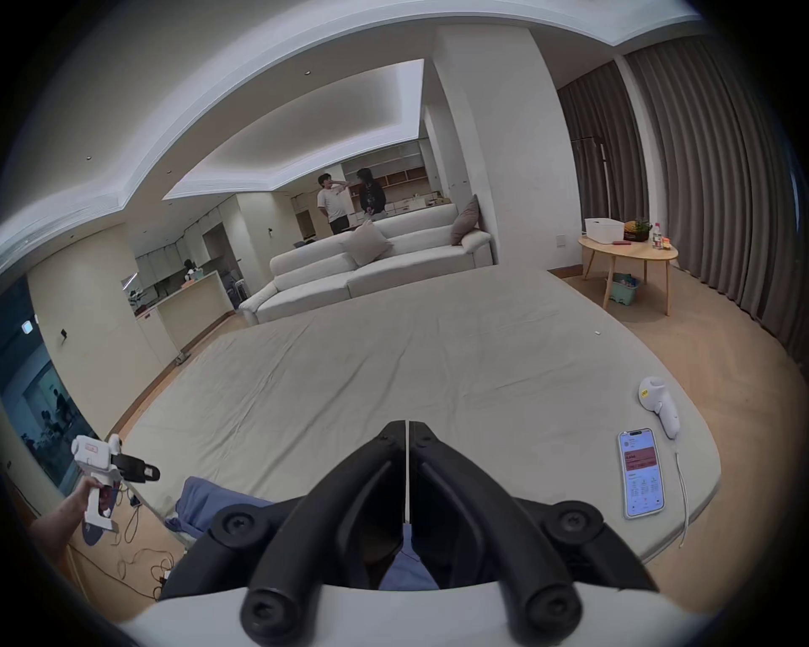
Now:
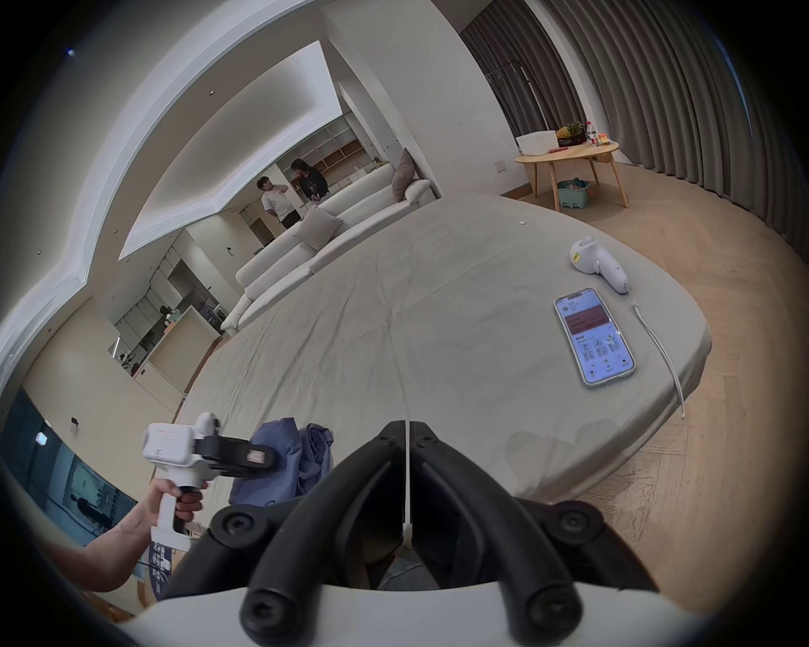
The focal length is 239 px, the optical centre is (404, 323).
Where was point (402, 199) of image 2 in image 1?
[457, 244]
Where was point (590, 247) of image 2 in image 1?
[659, 389]
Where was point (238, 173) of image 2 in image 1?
[302, 161]
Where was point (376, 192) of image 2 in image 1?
[433, 228]
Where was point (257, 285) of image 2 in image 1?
[288, 278]
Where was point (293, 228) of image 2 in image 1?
[342, 235]
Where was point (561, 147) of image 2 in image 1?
[625, 240]
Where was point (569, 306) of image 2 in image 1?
[629, 442]
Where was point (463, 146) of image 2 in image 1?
[533, 212]
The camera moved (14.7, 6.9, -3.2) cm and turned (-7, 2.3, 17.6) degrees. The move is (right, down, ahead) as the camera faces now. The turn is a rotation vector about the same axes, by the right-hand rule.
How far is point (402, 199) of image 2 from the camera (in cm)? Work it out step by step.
Same point in image 1: (457, 244)
Lens distortion: too large to triangulate
Depth: about 207.0 cm
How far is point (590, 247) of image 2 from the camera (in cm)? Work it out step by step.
Same point in image 1: (659, 389)
Lens distortion: too large to triangulate
Depth: about 30.8 cm
